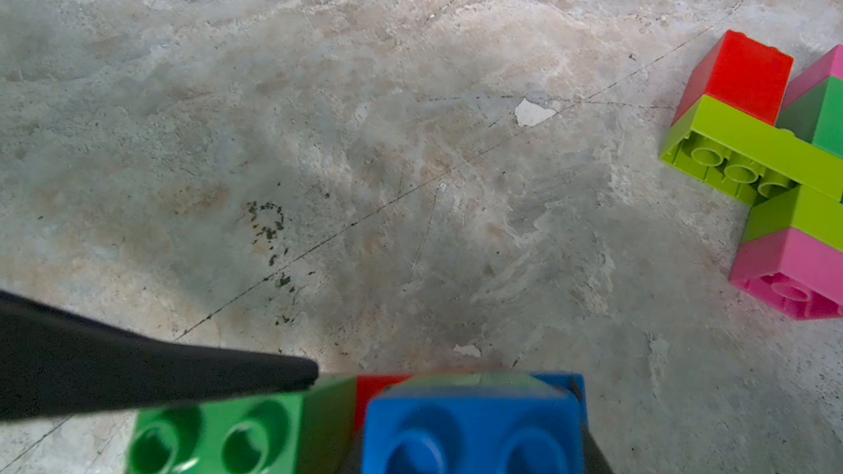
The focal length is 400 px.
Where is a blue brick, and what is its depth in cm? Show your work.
Position in the image: (470, 442)
Opposite edges: (363, 456), (583, 456)
Apparent span = 583 - 363 = 220 px
Physical span ≈ 3.2 cm
Depth = focal length × physical span / apparent span = 400 × 3.2 / 220 = 5.8 cm
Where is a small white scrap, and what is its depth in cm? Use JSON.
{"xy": [533, 114], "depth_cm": 21.1}
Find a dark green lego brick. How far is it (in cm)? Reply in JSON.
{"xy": [842, 119], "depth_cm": 18.3}
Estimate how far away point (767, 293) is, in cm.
18.1
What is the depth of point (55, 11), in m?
0.217
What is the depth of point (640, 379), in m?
0.169
